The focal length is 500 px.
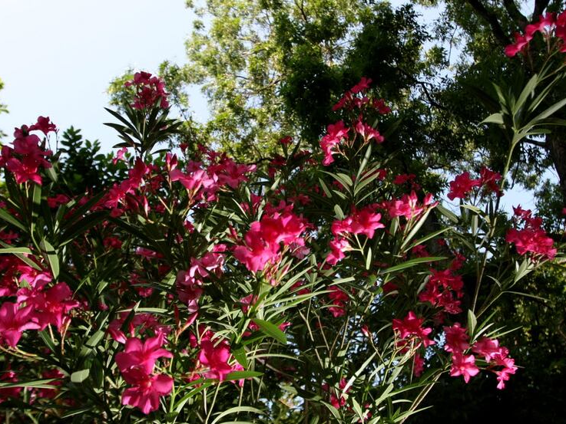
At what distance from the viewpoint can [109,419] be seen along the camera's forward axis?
52.2 inches

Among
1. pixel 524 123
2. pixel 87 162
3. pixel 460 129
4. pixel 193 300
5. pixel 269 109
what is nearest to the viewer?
pixel 193 300

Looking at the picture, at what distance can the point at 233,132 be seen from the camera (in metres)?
9.25

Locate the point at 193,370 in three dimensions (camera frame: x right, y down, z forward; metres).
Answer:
(-0.22, 0.39, 1.23)

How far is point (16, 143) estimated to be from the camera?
1.48 metres

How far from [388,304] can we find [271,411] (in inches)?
39.1

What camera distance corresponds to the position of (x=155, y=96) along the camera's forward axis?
216 cm

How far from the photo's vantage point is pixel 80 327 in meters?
1.50

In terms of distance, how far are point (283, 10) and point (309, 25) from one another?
1.56 m

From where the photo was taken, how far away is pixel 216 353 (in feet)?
3.88

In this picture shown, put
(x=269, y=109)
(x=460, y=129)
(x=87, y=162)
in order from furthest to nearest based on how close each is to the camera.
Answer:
1. (x=269, y=109)
2. (x=460, y=129)
3. (x=87, y=162)

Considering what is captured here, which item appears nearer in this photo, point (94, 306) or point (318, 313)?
point (94, 306)

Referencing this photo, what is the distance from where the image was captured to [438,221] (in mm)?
4808

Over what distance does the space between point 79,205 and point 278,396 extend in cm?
138

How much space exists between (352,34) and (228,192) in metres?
6.37

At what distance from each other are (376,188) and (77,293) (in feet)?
4.45

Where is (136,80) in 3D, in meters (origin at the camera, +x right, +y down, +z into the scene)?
(-0.62, -0.56, 2.16)

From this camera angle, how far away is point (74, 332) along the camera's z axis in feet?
4.96

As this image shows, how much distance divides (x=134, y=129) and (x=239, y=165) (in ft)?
1.94

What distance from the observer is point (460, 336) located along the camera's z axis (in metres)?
1.72

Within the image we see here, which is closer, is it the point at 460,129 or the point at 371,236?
the point at 371,236

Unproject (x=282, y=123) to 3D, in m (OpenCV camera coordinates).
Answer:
(-0.01, -1.64, 9.38)

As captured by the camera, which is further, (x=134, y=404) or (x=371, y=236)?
(x=371, y=236)
